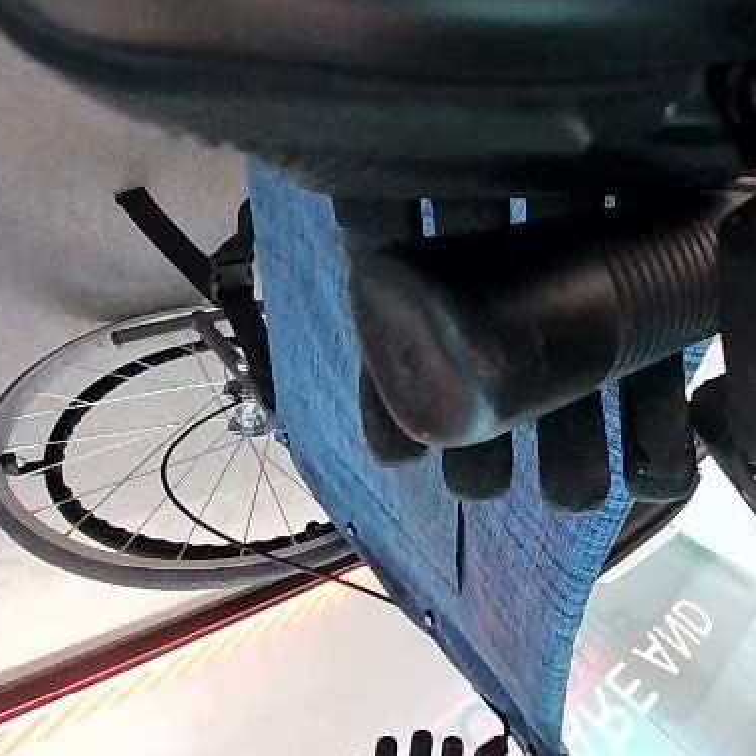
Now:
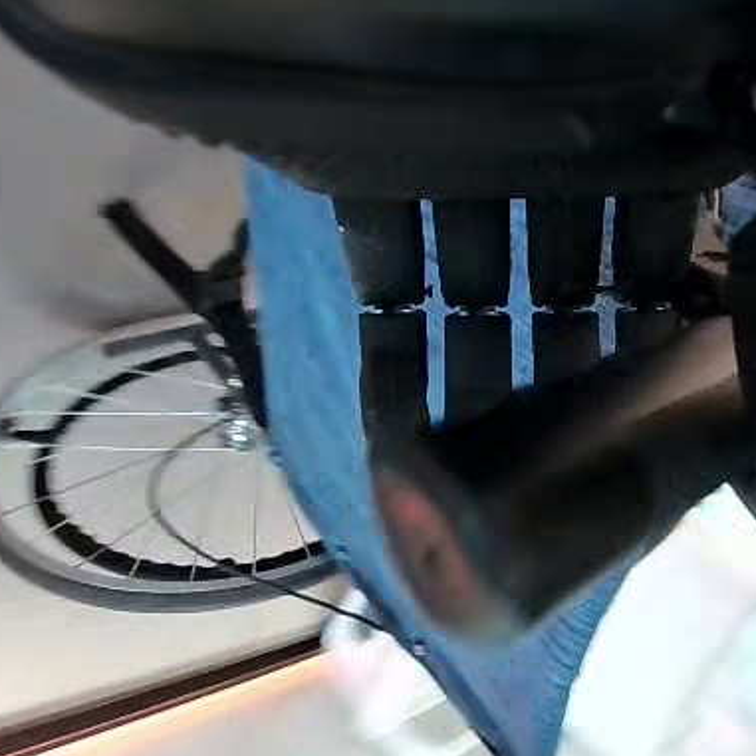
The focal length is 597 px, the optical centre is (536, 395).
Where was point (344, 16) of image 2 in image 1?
on the gripper
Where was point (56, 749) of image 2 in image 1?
[324, 588]
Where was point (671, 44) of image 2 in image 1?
on the gripper
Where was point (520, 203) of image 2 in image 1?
on the gripper
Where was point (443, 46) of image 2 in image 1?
on the gripper
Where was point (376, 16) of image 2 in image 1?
on the gripper
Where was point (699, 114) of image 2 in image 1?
on the gripper
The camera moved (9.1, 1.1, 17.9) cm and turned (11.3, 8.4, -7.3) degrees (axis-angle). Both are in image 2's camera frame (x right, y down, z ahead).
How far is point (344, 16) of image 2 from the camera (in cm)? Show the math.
In image 1: it moves with the camera, so can't triangulate
Depth ≈ 4.8 cm
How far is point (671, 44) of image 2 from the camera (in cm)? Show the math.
In image 1: it moves with the camera, so can't triangulate
Depth ≈ 5.0 cm
